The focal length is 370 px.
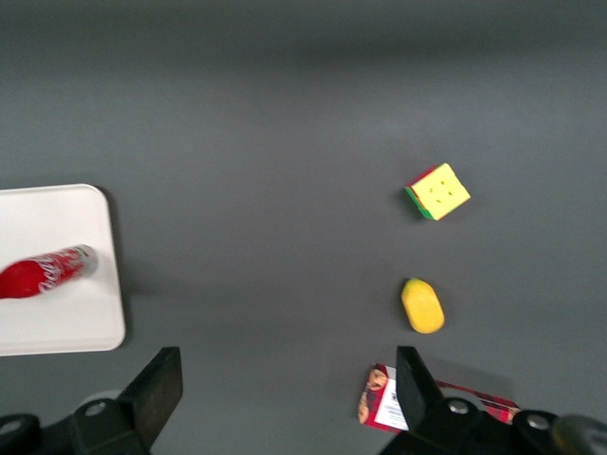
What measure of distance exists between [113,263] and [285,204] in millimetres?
289

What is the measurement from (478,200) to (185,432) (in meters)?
0.605

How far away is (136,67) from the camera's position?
54.4 centimetres

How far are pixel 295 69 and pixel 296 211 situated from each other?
21.0 centimetres

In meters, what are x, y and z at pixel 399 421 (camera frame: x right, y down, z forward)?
(0.140, 0.294, 0.551)

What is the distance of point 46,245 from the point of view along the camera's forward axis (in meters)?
0.579

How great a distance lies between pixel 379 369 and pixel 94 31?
67.1cm

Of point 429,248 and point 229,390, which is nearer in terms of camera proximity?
point 429,248

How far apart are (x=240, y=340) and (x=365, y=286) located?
21.8 cm

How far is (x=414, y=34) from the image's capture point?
0.525m

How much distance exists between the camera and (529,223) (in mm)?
549

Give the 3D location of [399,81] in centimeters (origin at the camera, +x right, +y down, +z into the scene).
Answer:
(13.5, -21.6, 53.3)

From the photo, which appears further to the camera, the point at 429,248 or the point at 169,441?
the point at 169,441

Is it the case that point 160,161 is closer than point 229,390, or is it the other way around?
point 160,161

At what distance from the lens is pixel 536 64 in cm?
52.4

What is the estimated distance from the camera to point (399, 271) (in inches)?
22.21

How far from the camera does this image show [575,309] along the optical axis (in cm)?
56.1

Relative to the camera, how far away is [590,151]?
1.754 feet

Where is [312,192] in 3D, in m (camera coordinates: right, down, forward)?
(0.007, -0.053, 0.555)

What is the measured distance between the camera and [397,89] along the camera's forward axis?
0.535 metres

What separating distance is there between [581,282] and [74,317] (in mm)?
805
